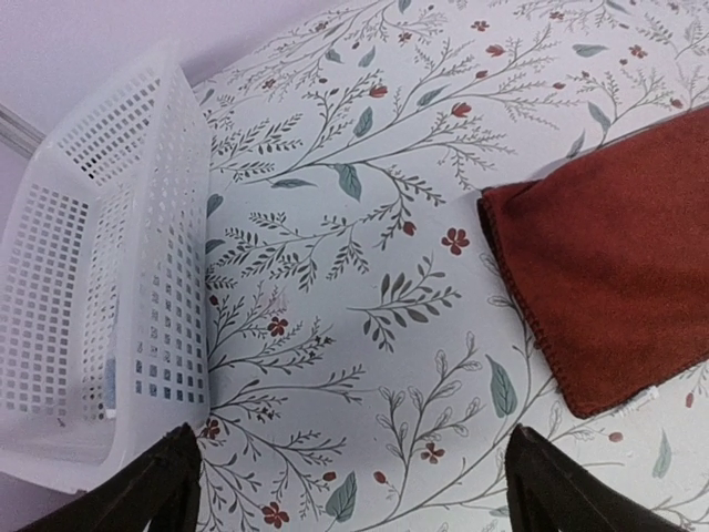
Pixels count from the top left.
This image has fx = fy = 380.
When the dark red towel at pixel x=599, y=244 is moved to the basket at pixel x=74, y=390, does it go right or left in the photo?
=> Left
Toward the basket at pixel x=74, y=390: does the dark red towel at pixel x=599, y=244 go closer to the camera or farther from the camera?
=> Farther
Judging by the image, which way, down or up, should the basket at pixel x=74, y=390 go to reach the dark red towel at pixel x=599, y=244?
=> Up
